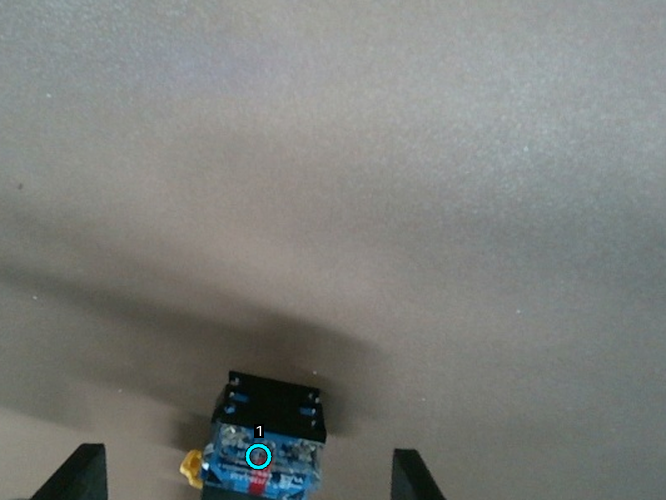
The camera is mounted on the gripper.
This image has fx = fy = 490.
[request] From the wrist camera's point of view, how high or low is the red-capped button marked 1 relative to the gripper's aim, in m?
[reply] up: 0.015
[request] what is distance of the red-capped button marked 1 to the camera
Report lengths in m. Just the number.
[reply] 0.146
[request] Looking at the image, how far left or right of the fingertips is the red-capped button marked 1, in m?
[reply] right: 0.004
